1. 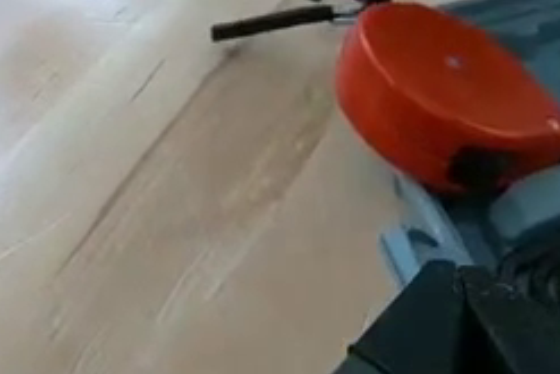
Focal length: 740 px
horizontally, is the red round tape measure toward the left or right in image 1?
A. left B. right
B
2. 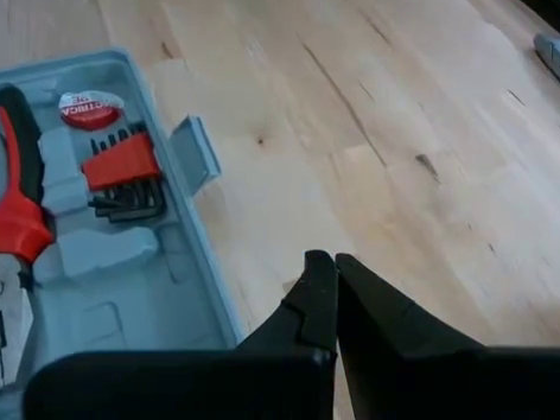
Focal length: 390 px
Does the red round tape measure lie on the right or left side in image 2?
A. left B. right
A
